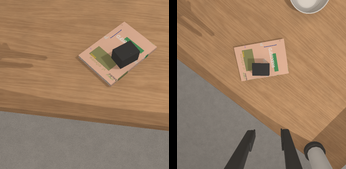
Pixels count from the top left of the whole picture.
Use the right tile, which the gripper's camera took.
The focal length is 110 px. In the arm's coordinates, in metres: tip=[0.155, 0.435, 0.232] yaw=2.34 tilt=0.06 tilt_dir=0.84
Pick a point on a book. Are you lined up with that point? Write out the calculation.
Book: pixel (262, 55)
Where the gripper would land: (273, 81)
Gap right in the picture: about -0.036 m
Gap up in the picture: about 0.099 m
Picture right, in the arm's axes = (cos(yaw), sin(yaw)) = (cos(2.34), sin(2.34)) = (-0.696, 0.718)
Picture up, in the arm's axes = (-sin(yaw), cos(yaw)) = (-0.718, -0.696)
Move = gap right * picture right + gap up * picture up = -0.036 * (-0.696, 0.718) + 0.099 * (-0.718, -0.696) = (-0.046, -0.095) m
New position = tip + move = (0.155, 0.435) + (-0.046, -0.095) = (0.109, 0.340) m
Length of the move = sqrt((-0.046)^2 + (-0.095)^2) = 0.106 m
Lined up (within 0.02 m)? 0.106 >= 0.02, so no
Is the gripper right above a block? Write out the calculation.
Block: pixel (260, 69)
Where the gripper would land: (273, 81)
Gap right in the picture: about -0.039 m
Gap up in the picture: about 0.050 m
Picture right, in the arm's axes = (cos(yaw), sin(yaw)) = (cos(2.34), sin(2.34)) = (-0.696, 0.718)
Picture up, in the arm's axes = (-sin(yaw), cos(yaw)) = (-0.718, -0.696)
Move = gap right * picture right + gap up * picture up = -0.039 * (-0.696, 0.718) + 0.050 * (-0.718, -0.696) = (-0.009, -0.063) m
New position = tip + move = (0.155, 0.435) + (-0.009, -0.063) = (0.146, 0.372) m
Length of the move = sqrt((-0.009)^2 + (-0.063)^2) = 0.064 m
Lined up (within 0.02 m)? 0.064 >= 0.02, so no
